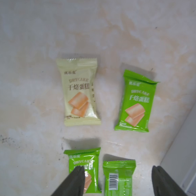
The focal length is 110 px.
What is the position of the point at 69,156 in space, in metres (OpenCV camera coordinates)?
(-0.039, 0.080, 0.170)

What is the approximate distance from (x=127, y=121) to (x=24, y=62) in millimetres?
166

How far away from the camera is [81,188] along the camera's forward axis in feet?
0.28

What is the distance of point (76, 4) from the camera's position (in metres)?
0.17

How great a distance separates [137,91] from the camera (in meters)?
0.16

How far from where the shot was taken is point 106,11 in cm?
16.2

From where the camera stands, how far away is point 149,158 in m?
0.17

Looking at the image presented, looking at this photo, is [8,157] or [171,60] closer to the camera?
[171,60]

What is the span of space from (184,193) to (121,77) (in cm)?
13.8

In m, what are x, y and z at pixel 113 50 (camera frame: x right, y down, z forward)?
(0.023, -0.064, 0.166)

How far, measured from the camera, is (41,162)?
0.621ft

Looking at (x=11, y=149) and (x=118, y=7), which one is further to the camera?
(x=11, y=149)

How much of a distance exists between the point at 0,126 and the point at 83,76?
5.68 inches

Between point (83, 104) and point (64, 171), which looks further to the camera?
point (64, 171)

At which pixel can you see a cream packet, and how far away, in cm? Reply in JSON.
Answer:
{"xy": [79, 93], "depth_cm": 16.4}

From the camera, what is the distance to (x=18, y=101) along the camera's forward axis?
184 mm

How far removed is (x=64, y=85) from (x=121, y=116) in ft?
0.30

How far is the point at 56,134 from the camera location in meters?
0.18
